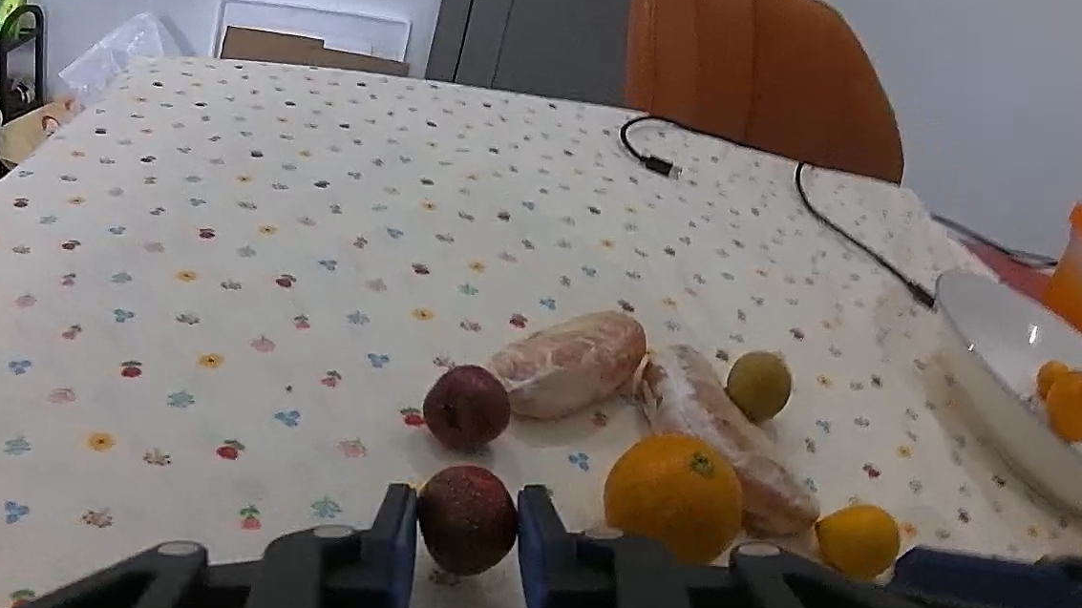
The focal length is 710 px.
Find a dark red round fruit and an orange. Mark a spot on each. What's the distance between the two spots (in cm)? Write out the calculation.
Dark red round fruit: at (465, 508), depth ~ 14.0 cm
Orange: at (671, 491), depth ~ 17.3 cm
Difference across the image ~ 5.2 cm
Depth difference = 17.3 - 14.0 = 3.3 cm
Straight-line distance = sqrt(difference across the image**2 + depth difference**2) = sqrt(5.2**2 + 3.3**2) = 6.2 cm
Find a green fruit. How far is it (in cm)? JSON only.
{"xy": [756, 379], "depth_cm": 24.6}
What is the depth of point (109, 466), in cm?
17.1
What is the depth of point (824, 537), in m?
0.196
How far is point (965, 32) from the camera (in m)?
1.030
